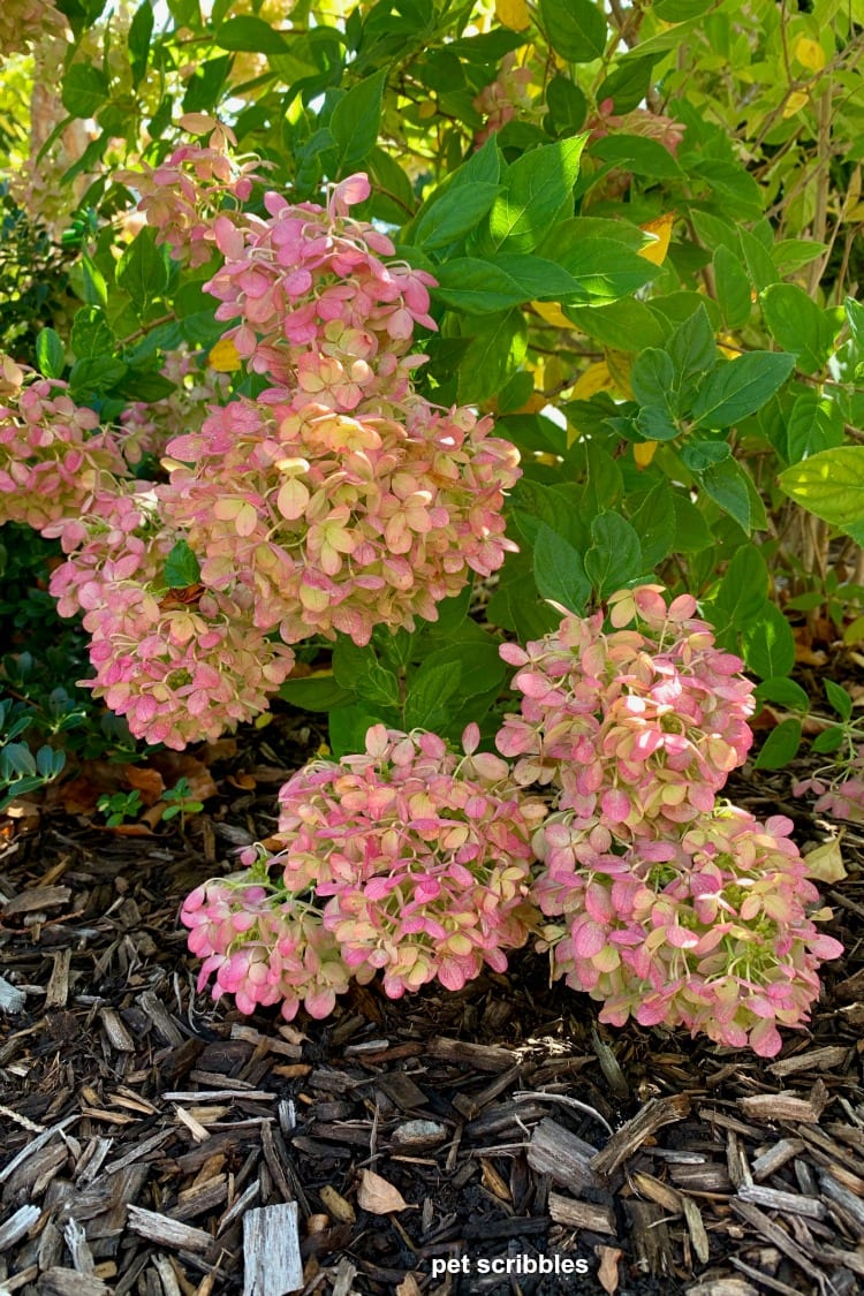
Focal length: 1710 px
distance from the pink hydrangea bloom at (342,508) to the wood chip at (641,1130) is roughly fifteen inches
